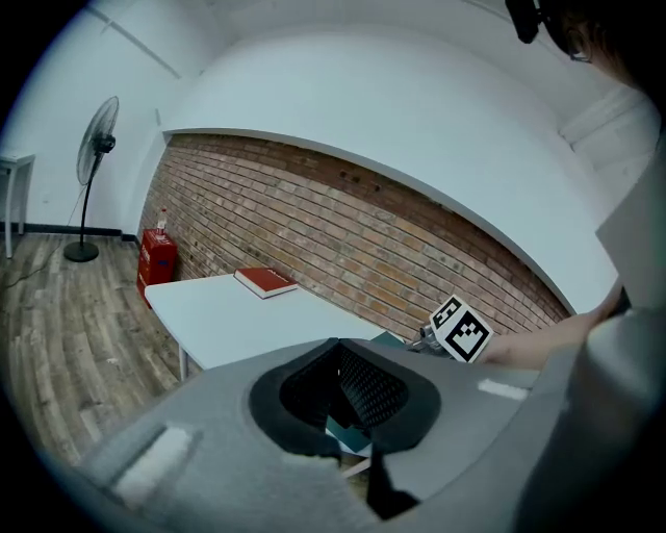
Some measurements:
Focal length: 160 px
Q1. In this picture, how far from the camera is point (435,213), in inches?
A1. The camera is 26.8 inches from point (435,213).

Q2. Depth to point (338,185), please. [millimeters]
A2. The depth is 753 millimeters.

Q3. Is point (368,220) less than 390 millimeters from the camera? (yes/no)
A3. no

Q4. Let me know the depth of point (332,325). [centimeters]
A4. Approximately 57.3 centimeters.

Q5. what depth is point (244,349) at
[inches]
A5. About 11.3 inches.

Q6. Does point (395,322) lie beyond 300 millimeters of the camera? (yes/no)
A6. yes

